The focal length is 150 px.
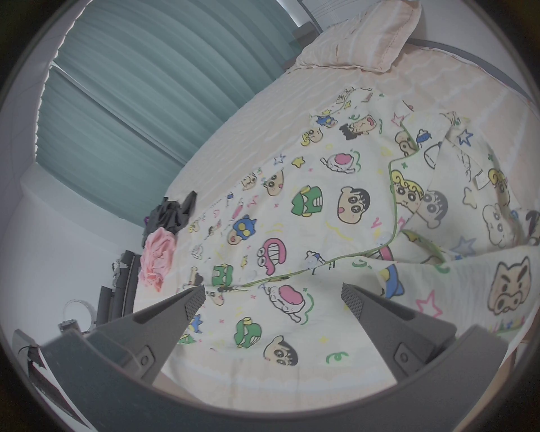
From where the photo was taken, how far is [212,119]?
3.890ft

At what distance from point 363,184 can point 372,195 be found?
2.0 cm

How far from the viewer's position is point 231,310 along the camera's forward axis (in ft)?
0.605

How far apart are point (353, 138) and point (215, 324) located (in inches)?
13.88

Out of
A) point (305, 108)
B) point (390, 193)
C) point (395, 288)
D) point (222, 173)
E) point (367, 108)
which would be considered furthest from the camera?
point (222, 173)

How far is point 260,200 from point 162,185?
1.846 meters

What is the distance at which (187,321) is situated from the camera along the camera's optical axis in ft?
0.213

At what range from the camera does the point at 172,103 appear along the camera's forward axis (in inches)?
37.99

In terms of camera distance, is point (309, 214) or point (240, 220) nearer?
point (309, 214)

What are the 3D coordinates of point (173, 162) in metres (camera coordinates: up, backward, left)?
(0.587, -1.379, 1.069)

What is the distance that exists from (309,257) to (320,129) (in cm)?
22.4

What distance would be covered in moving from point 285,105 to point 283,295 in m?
0.534

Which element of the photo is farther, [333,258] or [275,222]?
[275,222]

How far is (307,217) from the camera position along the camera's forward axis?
0.187 meters

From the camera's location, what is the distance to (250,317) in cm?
16.4

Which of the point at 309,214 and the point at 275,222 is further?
the point at 275,222

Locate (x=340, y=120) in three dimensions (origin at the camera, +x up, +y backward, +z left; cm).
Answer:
(17.0, -21.5, -12.6)

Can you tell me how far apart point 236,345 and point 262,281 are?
105mm

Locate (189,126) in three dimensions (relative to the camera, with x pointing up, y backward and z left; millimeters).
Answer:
(873, -1170, 787)

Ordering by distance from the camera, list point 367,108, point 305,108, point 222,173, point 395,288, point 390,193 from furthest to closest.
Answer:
point 222,173, point 305,108, point 367,108, point 390,193, point 395,288

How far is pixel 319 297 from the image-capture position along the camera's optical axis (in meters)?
0.128

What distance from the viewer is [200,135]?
4.155 feet

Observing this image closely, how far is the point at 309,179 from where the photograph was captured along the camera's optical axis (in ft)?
0.690
